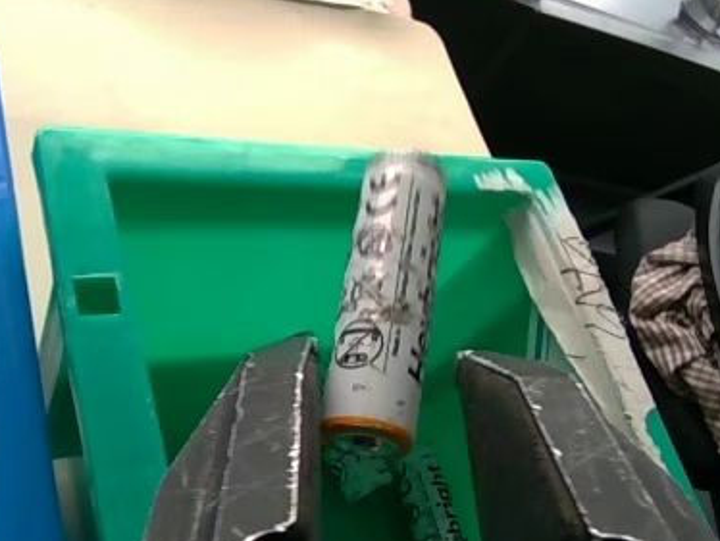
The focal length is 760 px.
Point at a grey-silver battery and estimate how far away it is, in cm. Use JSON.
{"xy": [372, 395], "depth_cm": 9.7}
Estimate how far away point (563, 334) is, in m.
0.186
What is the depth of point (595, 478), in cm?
6.7
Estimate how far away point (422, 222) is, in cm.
11.4
